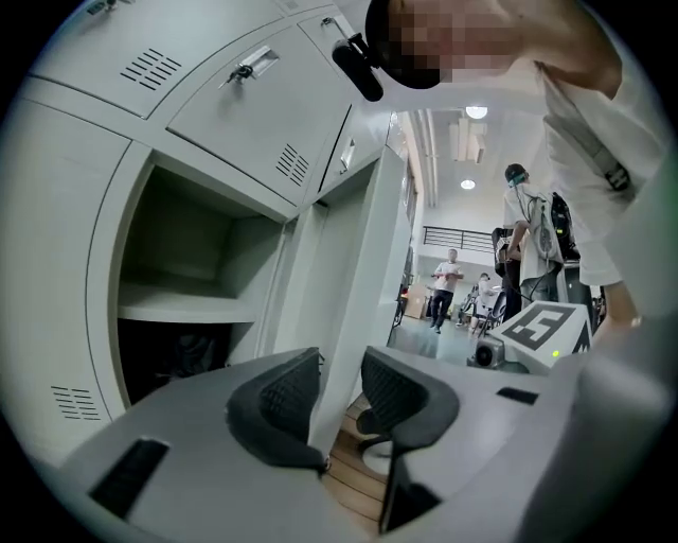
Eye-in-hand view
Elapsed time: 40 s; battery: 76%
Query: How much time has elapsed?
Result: 40 seconds.
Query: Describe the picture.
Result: A gripper is held in front of an open grey locker while a person leans in at the upper right and other people stand in a bright room behind.
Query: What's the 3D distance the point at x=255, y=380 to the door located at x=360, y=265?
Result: ~85 mm
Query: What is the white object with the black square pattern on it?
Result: It looks like another gripper device with a printed marker on its side.
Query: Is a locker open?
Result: Yes, one is open.
